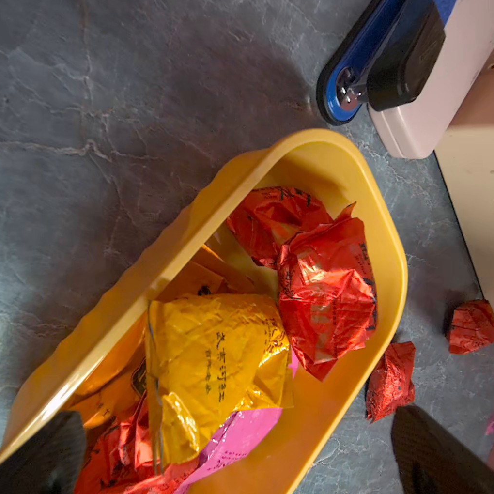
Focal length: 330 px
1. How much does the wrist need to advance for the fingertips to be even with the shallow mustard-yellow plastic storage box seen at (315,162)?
Around 12.8 centimetres.
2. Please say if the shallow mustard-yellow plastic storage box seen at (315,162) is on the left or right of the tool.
Right.
